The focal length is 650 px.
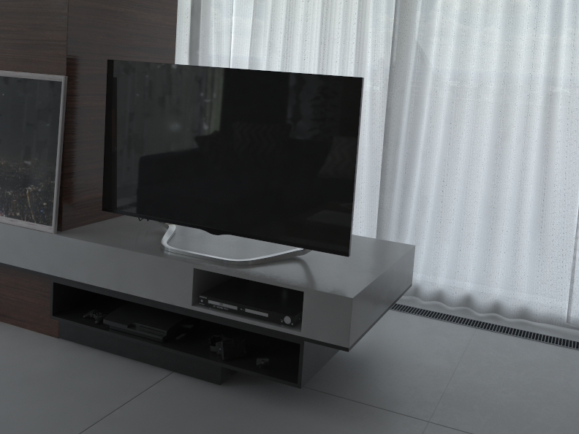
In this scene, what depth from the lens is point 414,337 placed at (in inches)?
132

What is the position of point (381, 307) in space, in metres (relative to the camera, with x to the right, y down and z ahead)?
(0.38, 0.37, 2.72)

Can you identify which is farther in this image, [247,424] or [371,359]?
[371,359]

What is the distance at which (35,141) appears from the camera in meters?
2.94

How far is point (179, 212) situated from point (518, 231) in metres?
1.86

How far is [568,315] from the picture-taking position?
351cm

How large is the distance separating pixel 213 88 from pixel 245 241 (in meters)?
0.73

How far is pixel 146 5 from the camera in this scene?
10.6ft

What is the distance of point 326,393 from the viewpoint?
2736mm

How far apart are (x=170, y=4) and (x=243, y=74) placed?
41.2 inches

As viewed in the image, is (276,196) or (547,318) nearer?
(276,196)

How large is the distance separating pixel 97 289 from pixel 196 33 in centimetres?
207

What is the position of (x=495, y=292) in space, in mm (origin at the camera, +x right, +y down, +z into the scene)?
(1164, 425, 3678)

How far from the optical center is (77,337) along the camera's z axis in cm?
305

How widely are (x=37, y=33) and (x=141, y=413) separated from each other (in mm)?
1684

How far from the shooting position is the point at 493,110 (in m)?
3.51

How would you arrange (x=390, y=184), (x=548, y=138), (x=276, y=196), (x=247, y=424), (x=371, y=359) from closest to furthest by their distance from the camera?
(x=247, y=424) < (x=276, y=196) < (x=371, y=359) < (x=548, y=138) < (x=390, y=184)

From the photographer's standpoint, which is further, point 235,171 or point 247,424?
point 235,171

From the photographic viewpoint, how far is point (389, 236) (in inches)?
153

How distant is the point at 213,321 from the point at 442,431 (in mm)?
967

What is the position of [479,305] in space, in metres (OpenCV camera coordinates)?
(1.07, 0.49, 3.68)

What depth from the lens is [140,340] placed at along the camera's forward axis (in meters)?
2.82

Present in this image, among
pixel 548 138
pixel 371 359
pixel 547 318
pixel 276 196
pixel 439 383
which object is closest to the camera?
pixel 276 196
